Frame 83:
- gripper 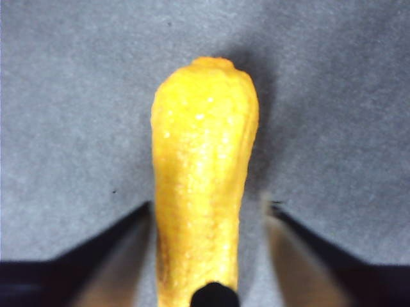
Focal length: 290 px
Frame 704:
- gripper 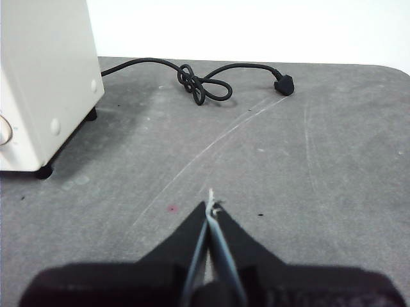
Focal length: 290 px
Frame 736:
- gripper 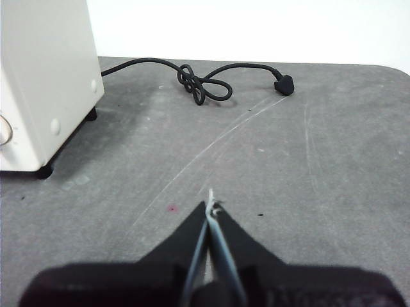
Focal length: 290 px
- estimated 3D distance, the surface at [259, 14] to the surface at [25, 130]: 53.8 cm
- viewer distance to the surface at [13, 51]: 24.5 cm
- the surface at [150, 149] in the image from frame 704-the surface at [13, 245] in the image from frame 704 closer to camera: The surface at [13, 245] in the image from frame 704
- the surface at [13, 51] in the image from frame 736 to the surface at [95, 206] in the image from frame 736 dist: 15.7 cm
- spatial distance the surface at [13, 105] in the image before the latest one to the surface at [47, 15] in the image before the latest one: 10.3 cm
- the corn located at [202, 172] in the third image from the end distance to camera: 10.0 cm
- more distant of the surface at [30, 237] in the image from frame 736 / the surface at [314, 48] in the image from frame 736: The surface at [314, 48] in the image from frame 736
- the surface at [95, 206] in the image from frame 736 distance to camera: 28.8 cm
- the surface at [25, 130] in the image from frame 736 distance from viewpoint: 26.5 cm
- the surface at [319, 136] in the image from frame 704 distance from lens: 40.7 cm
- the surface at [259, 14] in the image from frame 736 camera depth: 63.2 cm
